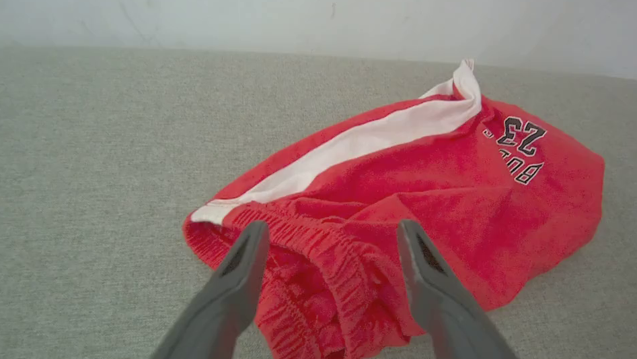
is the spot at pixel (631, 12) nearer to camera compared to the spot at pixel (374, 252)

no

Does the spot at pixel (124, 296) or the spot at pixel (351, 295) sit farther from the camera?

the spot at pixel (124, 296)

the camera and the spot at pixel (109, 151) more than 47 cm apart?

no

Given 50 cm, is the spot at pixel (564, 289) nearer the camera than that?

yes

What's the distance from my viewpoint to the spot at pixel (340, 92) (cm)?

Estimated at 32.3 cm.

